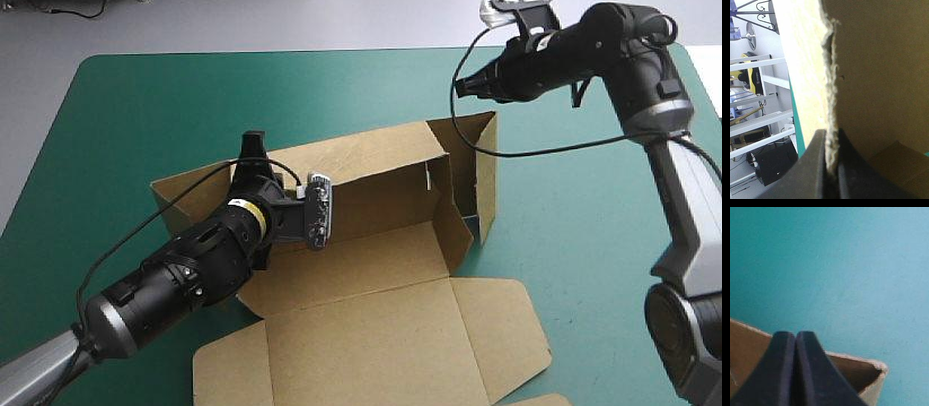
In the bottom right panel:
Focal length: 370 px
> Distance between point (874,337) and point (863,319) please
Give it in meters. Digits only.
0.019
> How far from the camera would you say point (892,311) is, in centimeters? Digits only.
35.5
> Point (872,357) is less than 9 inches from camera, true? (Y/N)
N
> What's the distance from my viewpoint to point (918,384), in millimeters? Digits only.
343
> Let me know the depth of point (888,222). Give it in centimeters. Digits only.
36.9
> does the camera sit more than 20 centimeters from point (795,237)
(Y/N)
Y
